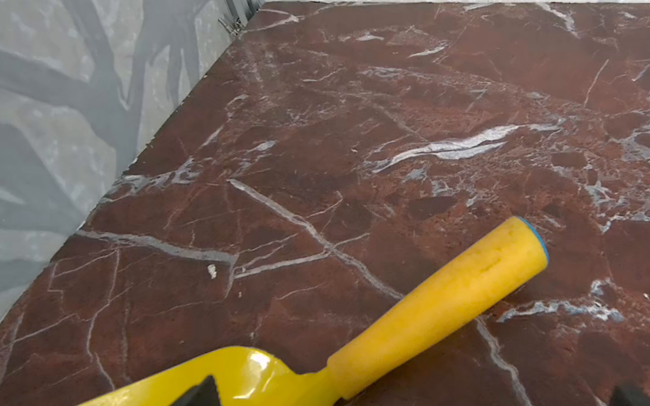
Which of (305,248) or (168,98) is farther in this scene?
(168,98)

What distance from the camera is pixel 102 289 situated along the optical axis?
0.245 meters

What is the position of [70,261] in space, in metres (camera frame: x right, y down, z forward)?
(-0.137, 0.029, 0.263)

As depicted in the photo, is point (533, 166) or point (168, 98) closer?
point (533, 166)

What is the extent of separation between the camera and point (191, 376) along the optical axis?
0.182m

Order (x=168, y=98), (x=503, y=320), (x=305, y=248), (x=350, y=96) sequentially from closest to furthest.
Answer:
1. (x=503, y=320)
2. (x=305, y=248)
3. (x=350, y=96)
4. (x=168, y=98)

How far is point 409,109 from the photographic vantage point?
28.0 centimetres

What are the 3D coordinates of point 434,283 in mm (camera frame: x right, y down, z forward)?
(47, 32, 167)

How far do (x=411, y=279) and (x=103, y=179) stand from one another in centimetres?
27.8

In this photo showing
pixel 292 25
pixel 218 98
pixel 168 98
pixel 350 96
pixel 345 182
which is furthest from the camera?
pixel 168 98

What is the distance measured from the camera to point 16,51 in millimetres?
305

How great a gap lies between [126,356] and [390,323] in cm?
12.8

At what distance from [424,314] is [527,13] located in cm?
29.3

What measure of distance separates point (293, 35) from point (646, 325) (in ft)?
1.123

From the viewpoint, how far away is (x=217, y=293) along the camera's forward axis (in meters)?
0.225

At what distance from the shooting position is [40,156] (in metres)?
0.324

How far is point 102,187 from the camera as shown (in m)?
0.368

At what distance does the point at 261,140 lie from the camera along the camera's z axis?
11.58 inches

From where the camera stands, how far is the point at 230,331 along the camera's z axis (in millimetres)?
209

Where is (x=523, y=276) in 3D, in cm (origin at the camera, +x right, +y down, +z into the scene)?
(8.4, 2.9, 15.8)

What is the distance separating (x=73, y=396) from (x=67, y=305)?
50mm

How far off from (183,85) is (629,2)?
428 millimetres

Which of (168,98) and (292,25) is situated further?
(168,98)
